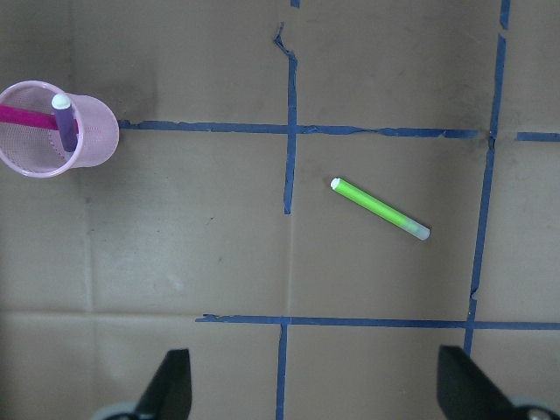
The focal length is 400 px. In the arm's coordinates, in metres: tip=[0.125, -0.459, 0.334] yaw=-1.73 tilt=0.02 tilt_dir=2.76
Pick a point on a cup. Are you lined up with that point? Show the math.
Cup: pixel (96, 144)
Going straight down, the gripper lands at: (293, 227)
Offset right in the image ≈ -0.204 m
Offset up in the image ≈ 0.101 m
Image right, in the arm's axes = (cos(yaw), sin(yaw)) = (cos(-1.73), sin(-1.73)) = (-0.159, -0.987)
Image up, in the arm's axes = (-sin(yaw), cos(yaw)) = (0.987, -0.159)
Move = offset right × image right + offset up × image up = -0.204 × (-0.159, -0.987) + 0.101 × (0.987, -0.159) = (0.132, 0.185) m
Goal = tip + move = (0.125, -0.459) + (0.132, 0.185) = (0.257, -0.274) m
Length of the move = √(0.132² + 0.185²) = 0.227 m
Lined up (within 0.02 m)? 0.227 ≥ 0.02, so no
